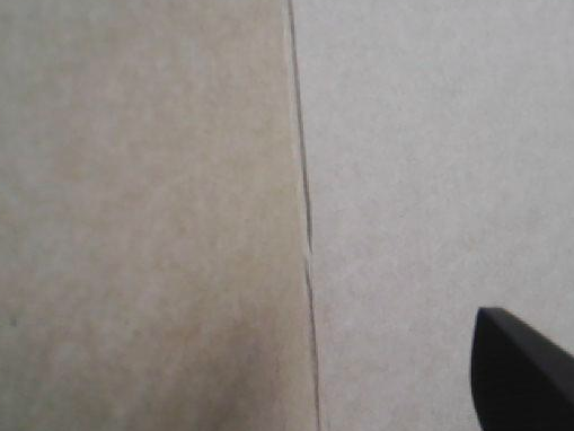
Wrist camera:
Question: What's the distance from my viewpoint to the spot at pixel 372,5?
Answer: 0.161m

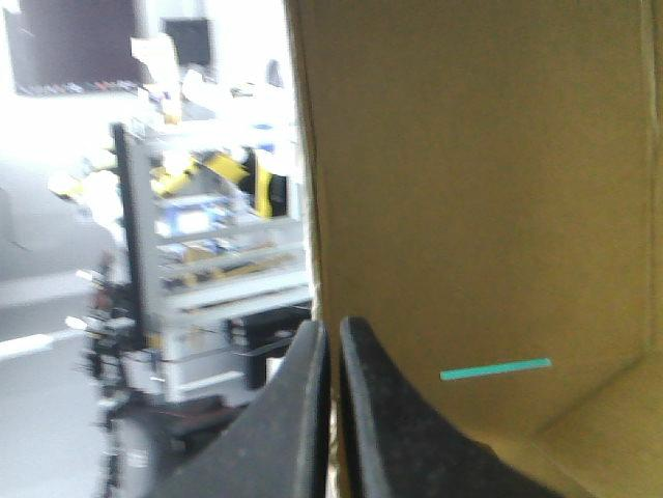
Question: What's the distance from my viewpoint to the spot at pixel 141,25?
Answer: 4.003m

